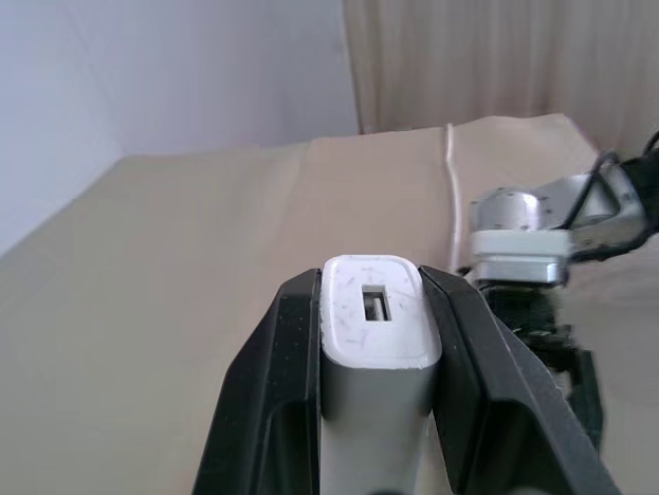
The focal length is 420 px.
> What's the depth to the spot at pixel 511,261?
22.4 cm
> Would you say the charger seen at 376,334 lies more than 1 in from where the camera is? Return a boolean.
true
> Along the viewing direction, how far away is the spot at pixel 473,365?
6.3 cm
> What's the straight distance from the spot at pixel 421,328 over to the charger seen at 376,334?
0.9 cm
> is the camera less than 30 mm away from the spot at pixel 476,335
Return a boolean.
false
